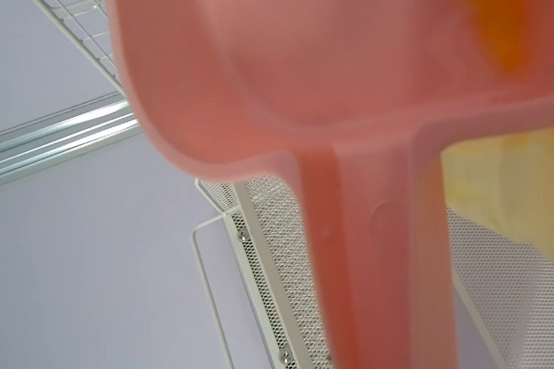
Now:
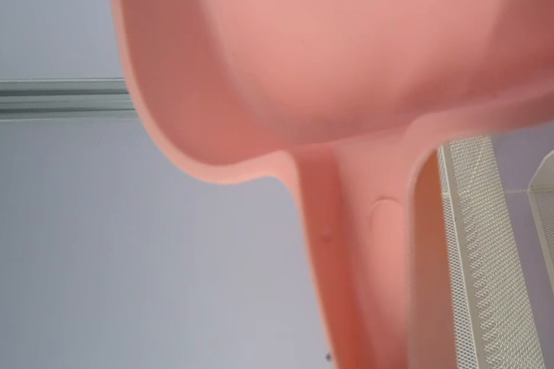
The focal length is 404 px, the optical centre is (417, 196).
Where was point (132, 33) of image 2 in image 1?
moved
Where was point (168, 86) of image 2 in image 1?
moved
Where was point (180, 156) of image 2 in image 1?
moved
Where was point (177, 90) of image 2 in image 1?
moved
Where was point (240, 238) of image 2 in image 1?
[62, 326]
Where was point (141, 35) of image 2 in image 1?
moved
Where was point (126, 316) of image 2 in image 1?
out of view
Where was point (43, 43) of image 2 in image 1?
out of view
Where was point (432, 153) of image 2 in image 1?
moved
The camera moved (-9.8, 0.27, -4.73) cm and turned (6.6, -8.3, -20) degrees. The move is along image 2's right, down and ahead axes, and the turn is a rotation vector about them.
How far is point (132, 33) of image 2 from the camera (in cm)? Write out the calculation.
Match in image 1: it moved, so can't triangulate
Depth by eye ~ 10.0 cm
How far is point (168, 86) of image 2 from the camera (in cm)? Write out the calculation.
Match in image 1: it moved, so can't triangulate
Depth by eye ~ 10.2 cm
